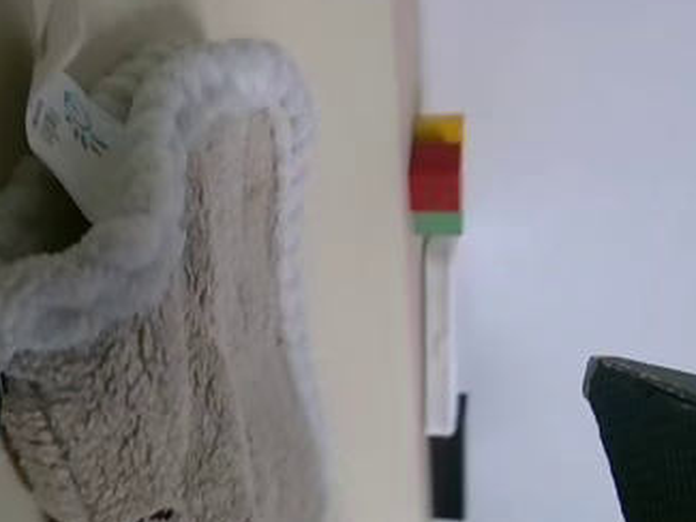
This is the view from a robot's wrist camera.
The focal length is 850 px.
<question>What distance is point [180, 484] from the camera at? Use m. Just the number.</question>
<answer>0.116</answer>
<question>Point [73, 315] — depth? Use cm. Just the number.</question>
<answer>8.8</answer>
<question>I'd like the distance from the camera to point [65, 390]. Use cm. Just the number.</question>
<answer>9.2</answer>
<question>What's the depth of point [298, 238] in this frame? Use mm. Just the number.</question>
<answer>185</answer>
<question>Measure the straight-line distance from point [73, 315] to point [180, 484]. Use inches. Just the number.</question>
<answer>1.5</answer>
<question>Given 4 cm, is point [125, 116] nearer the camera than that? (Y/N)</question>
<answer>N.</answer>
